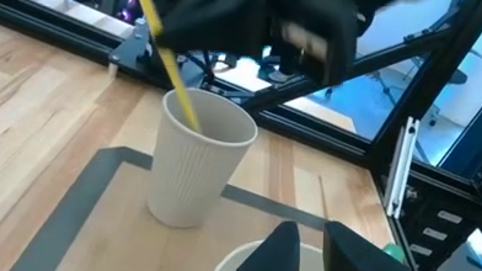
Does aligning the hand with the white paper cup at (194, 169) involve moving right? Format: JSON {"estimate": false}
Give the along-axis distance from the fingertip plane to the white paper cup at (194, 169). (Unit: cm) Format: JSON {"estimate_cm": 22.3}
